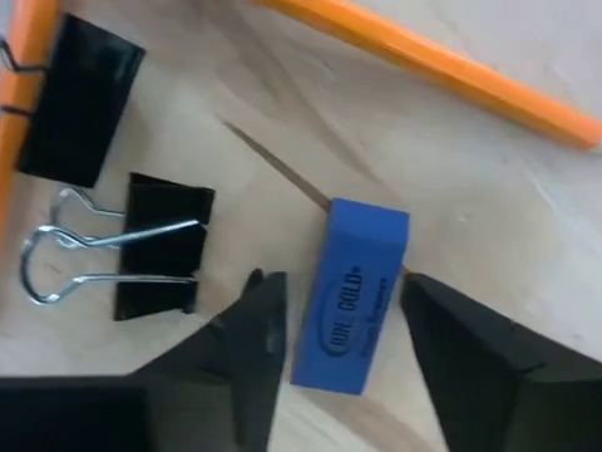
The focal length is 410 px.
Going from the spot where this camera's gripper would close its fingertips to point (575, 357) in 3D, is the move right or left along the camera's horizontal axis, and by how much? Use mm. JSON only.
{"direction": "right", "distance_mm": 28}

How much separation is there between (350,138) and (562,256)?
6.4cm

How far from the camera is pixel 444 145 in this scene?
0.321 ft

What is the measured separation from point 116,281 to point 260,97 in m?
0.058

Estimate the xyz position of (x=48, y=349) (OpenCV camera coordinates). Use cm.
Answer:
(-6.6, 3.2, 10.9)

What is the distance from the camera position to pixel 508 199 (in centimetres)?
10.1

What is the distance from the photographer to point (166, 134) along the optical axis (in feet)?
0.320

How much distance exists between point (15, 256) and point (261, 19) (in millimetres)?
83

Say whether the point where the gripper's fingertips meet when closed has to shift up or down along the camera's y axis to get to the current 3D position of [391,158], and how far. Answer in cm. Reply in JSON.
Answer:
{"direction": "up", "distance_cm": 3.5}

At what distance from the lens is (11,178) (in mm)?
99

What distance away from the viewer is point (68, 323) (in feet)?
0.353

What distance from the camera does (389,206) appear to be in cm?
10.1

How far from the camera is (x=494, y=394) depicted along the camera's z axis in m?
0.065

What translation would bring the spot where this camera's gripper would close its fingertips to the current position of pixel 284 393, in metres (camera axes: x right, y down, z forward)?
(-0.020, 0.027, 0.002)

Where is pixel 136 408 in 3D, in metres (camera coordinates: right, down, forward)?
(-0.014, 0.015, 0.034)

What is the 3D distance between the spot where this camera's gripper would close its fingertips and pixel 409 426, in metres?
0.041

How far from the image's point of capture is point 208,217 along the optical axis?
102mm

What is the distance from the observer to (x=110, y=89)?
0.091 meters

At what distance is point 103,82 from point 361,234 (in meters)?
0.066

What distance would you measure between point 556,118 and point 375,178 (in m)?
0.043

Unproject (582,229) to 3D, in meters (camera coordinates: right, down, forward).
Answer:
(0.073, 0.001, 0.102)
